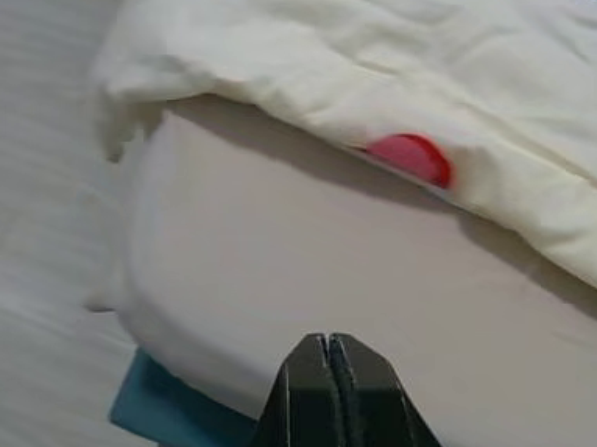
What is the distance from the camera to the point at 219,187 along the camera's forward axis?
0.36 meters

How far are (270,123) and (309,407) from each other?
0.30 metres

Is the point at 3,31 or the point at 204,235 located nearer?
the point at 204,235

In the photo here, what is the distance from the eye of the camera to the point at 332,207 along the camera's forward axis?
0.35 metres

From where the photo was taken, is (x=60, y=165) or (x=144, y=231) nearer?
(x=144, y=231)

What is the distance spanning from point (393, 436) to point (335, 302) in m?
0.26

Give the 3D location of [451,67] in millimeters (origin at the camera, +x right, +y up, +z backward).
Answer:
(79, 80, -335)

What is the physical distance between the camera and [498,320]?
1.082 ft

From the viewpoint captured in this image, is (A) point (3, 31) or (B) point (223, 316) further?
(A) point (3, 31)

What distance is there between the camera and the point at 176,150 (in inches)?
14.70

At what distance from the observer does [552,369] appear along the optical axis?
12.61 inches

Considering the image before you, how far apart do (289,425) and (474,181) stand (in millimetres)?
265

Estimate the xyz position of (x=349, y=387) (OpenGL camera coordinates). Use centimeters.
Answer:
(0.7, -2.2, -8.3)

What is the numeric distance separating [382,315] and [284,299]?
2.09 inches

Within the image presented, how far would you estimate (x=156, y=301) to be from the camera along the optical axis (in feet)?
1.15

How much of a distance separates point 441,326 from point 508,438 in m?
0.07

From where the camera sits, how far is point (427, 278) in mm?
339

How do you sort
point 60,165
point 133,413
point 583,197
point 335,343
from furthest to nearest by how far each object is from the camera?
point 60,165 → point 133,413 → point 583,197 → point 335,343

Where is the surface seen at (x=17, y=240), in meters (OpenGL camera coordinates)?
(-0.369, -0.023, -0.818)

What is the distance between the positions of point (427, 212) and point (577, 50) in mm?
109

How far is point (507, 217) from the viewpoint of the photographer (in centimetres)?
31.8

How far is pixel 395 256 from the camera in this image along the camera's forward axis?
0.34 m

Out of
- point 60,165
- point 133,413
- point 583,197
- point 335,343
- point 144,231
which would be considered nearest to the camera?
point 335,343
